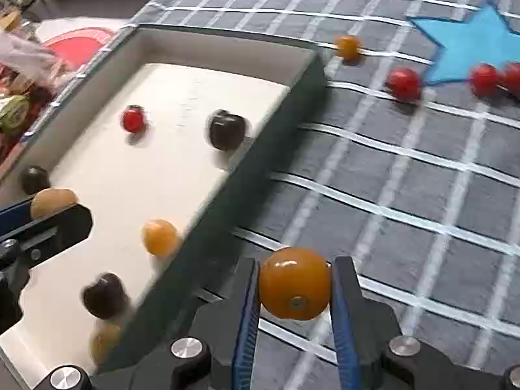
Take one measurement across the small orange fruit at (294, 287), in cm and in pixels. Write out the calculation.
True size ≈ 2.1 cm
Endpoints: (294, 247), (294, 320)
Apparent size = 320 - 247 = 73 px
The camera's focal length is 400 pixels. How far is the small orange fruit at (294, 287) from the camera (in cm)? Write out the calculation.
Distance = focal length * true size / apparent size = 400 * 2.1 / 73 = 11.5 cm
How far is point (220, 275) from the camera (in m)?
0.223
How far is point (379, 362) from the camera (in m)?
0.072
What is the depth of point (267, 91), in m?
0.298
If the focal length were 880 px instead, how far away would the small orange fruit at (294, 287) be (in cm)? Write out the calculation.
Distance = focal length * true size / apparent size = 880 * 2.1 / 73 = 25.3 cm
